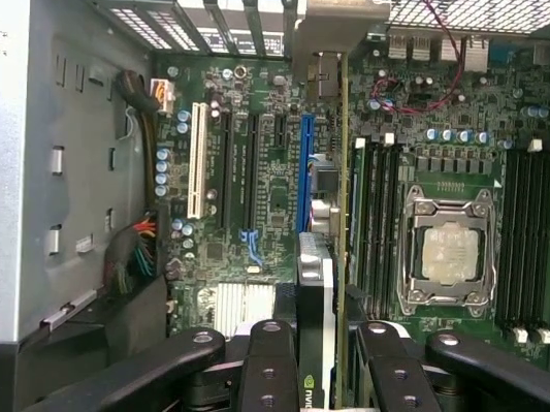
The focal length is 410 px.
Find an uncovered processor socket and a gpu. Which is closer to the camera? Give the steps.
Uncovered processor socket: at (449, 251), depth ≈ 31.5 cm
Gpu: at (319, 299), depth ≈ 12.5 cm
Depths: 12.5 < 31.5
Closer to the camera: gpu
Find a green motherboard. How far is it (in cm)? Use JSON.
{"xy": [464, 123], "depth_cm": 31.9}
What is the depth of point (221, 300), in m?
0.31
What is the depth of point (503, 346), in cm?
32.4
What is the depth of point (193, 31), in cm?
25.4
